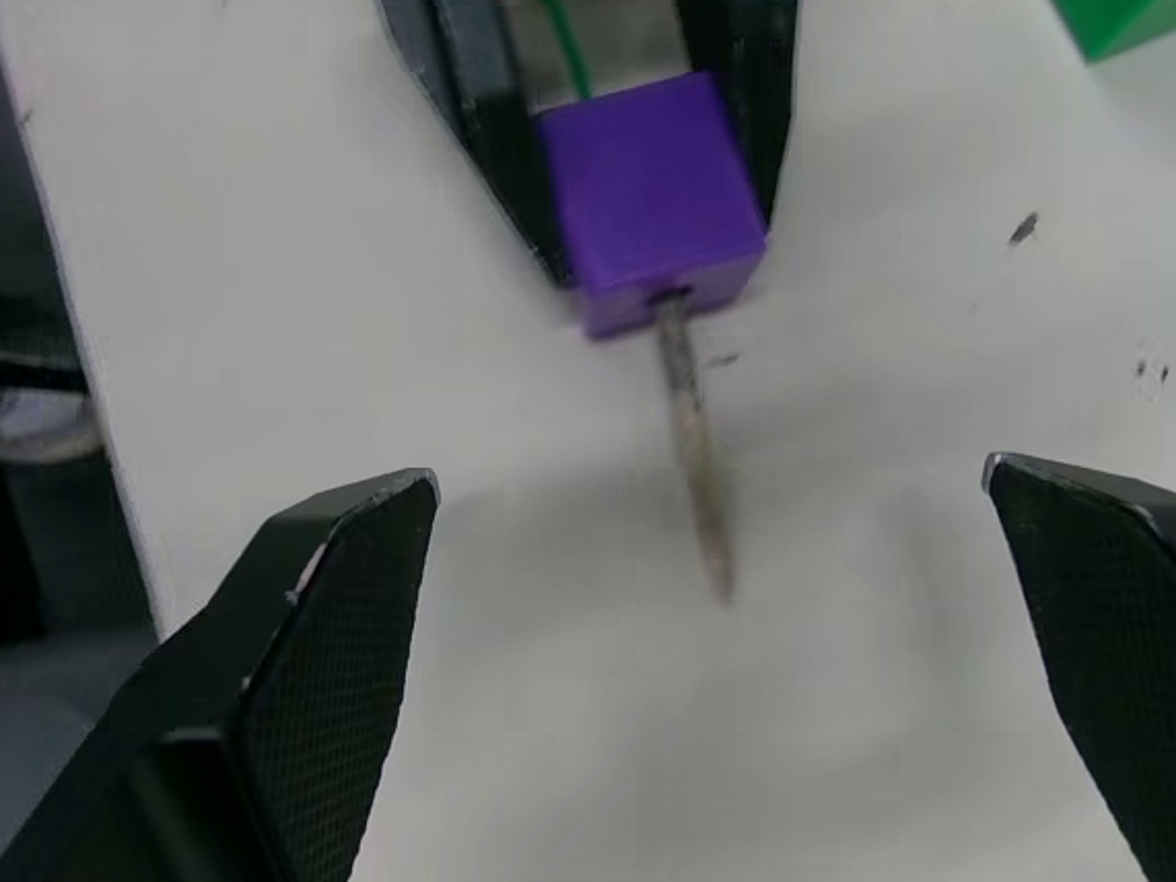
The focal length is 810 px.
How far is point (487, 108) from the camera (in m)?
0.108
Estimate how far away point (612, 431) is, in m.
0.134
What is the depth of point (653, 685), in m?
0.126
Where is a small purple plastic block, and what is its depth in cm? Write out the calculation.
Pixel: (658, 207)
Edges: (629, 92), (678, 290)
Size in the image = sqrt((678 - 629)**2 + (290 - 92)**2) = 204 px
Real size ~ 2.9 cm
Depth = focal length * real size / size in the image = 810 * 2.9 / 204 = 11.5 cm
